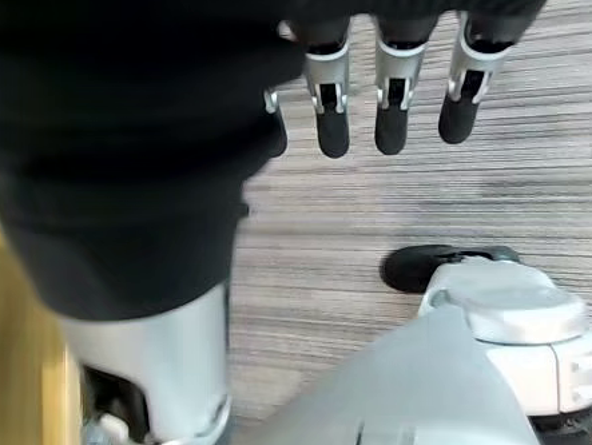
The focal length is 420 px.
**Straight-line distance, pixel [202, 301] to pixel [504, 102]?
(a) 121.0cm (b) 57.3cm**
b

**Give me the range from the camera to pixel [504, 102].
(a) 53.3cm (b) 115.5cm**
a

**Verify: pixel [485, 410] has smaller depth from the camera than pixel [124, 322].
(a) No (b) Yes**
a

**Depth of pixel [301, 128] from the viewer?
(a) 122.2cm (b) 63.5cm (c) 33.0cm (d) 235.2cm**
b

**Pixel [194, 357] — depth?
(a) 1.4cm (b) 0.7cm (c) 3.1cm (d) 6.6cm**
d

**Who's farther from the camera here, pixel [202, 301] or pixel [298, 34]?
(a) pixel [202, 301] (b) pixel [298, 34]**
b

